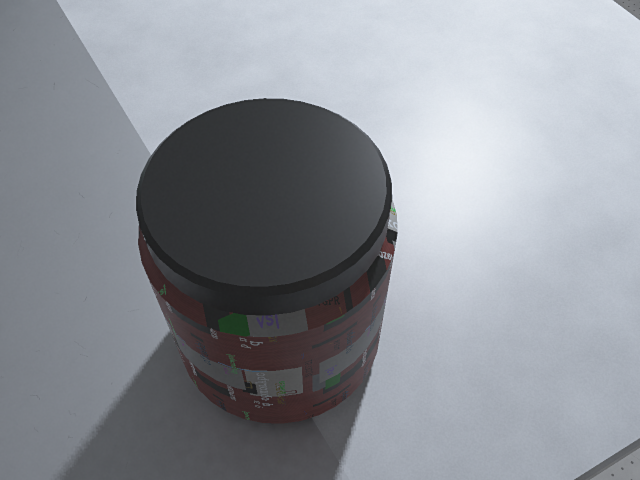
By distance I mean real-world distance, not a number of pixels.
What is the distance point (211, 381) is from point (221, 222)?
0.238ft

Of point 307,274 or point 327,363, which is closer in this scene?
point 307,274

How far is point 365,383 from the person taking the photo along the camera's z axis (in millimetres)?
267

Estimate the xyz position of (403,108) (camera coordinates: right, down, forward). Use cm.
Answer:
(4.8, -7.5, 36.3)

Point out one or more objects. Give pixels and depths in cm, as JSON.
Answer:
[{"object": "jar", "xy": [270, 254], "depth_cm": 18.2}]

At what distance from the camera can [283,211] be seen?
191 mm

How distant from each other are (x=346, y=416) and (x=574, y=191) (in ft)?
0.556

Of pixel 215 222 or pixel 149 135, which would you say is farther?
pixel 149 135

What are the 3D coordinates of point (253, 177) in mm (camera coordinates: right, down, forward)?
(-21, -20, 198)

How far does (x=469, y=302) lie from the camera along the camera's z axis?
0.949ft

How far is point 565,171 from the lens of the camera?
1.099 ft

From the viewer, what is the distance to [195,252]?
0.182 meters

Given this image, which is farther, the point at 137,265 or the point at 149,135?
the point at 149,135

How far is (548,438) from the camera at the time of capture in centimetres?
25.3

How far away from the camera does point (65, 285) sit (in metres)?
0.294

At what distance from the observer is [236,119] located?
0.700 ft

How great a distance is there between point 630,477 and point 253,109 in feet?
3.197

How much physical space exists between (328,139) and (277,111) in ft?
0.071
